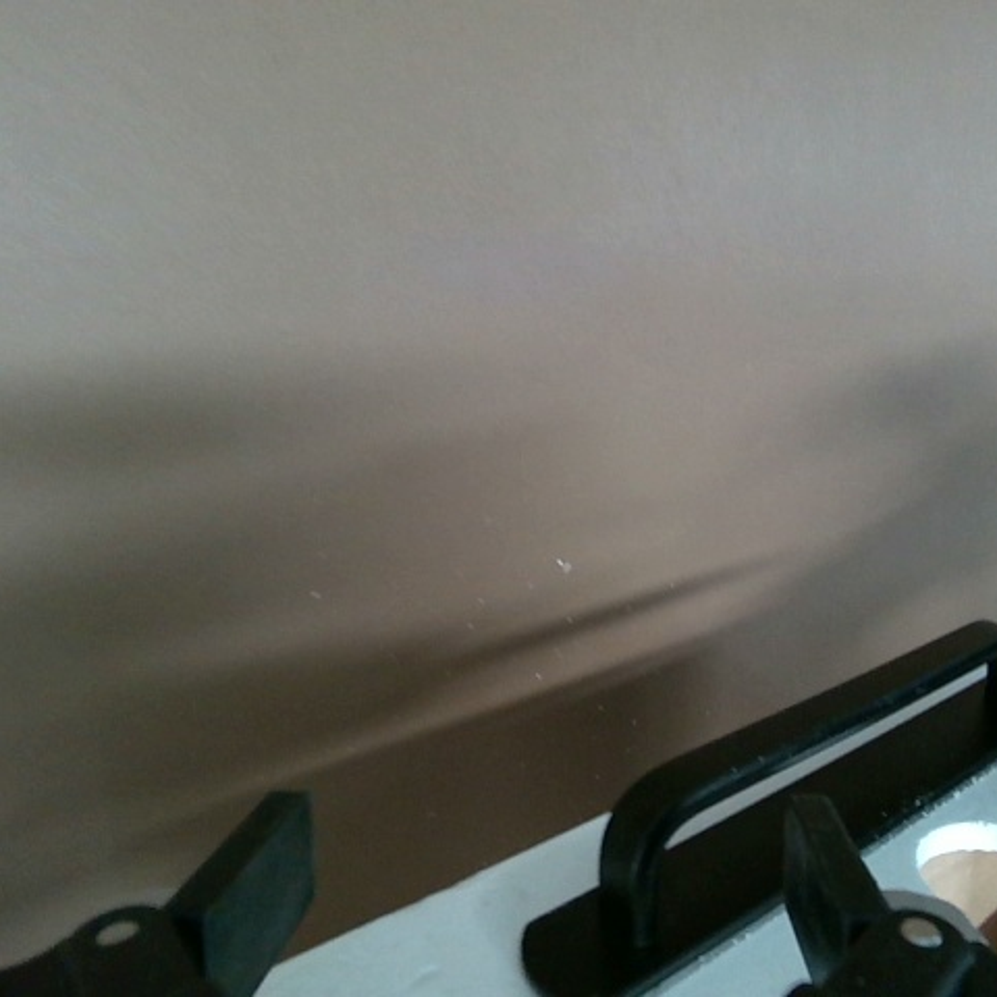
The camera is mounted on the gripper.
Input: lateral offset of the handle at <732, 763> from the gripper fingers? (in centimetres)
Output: right: 4.2
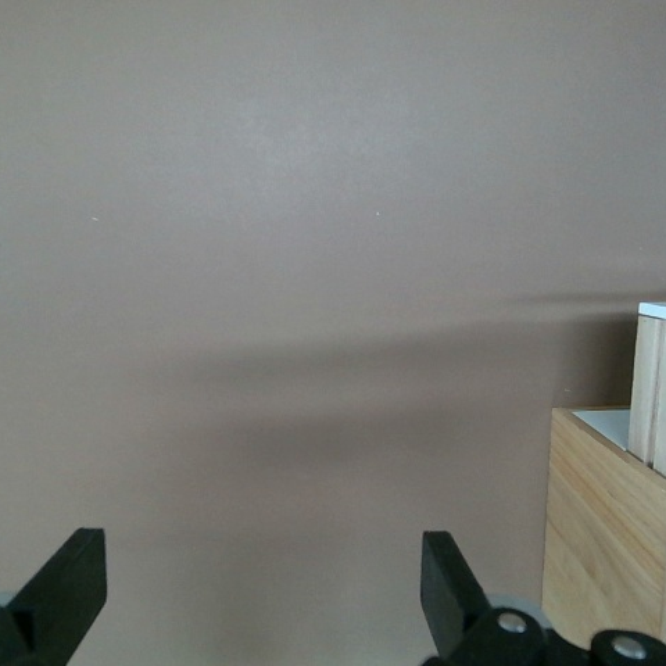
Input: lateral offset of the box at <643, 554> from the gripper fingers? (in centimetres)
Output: right: 27.1
